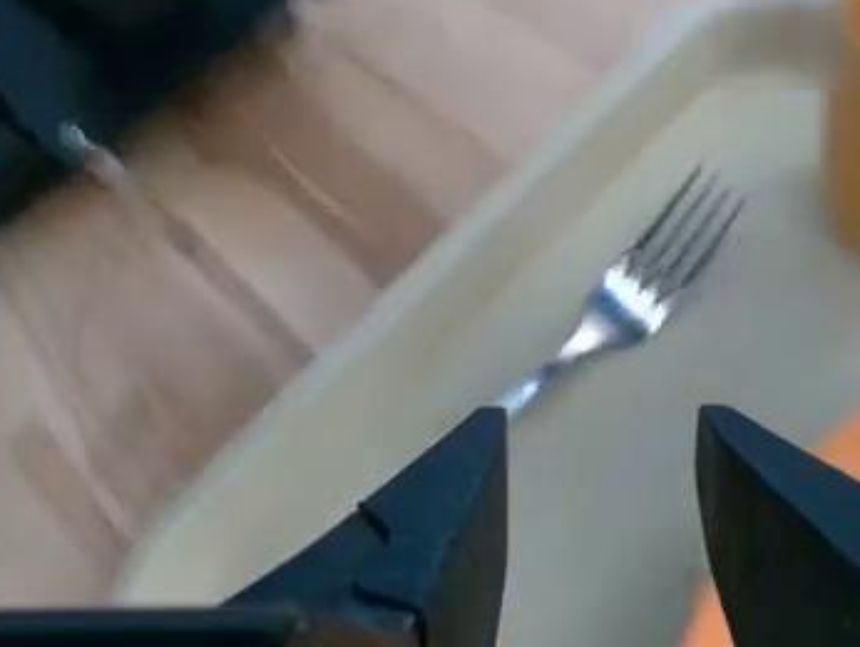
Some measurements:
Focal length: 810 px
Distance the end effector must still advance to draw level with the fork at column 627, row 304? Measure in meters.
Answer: Approx. 0.162 m
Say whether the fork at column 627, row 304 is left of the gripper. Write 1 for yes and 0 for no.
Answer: 0
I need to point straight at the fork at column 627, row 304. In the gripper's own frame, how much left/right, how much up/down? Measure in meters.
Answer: Right 0.021 m and down 0.042 m
